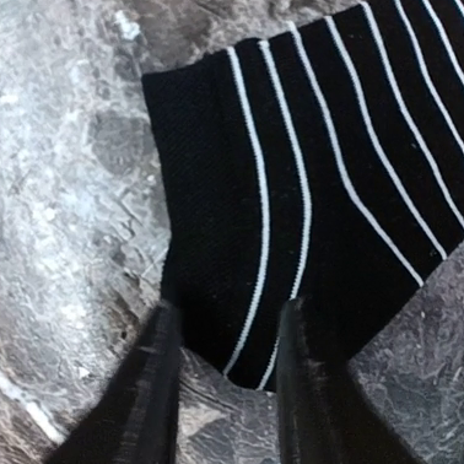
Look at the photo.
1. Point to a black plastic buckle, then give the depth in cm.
There isn't a black plastic buckle in this view.
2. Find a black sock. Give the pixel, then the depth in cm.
(371, 124), 10 centimeters
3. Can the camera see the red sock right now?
Nope
